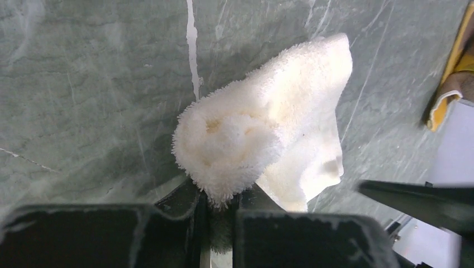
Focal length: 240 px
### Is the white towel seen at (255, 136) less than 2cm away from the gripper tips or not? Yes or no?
No.

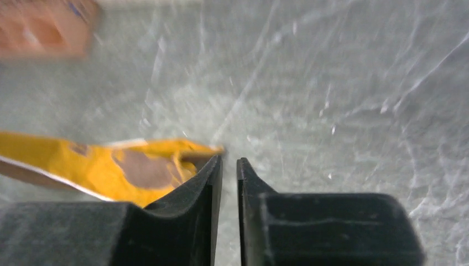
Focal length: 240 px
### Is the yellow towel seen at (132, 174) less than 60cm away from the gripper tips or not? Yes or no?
Yes.

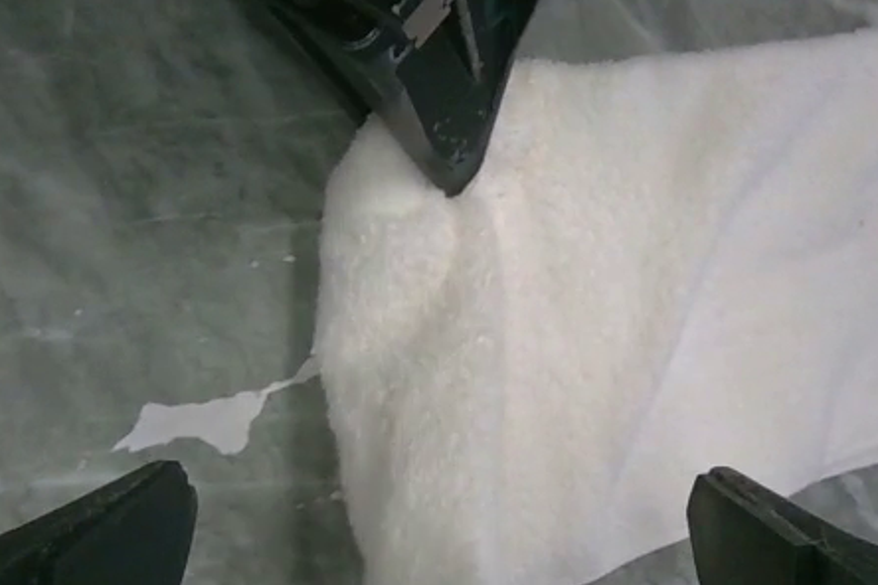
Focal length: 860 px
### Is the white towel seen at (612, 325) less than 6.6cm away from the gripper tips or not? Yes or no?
No.

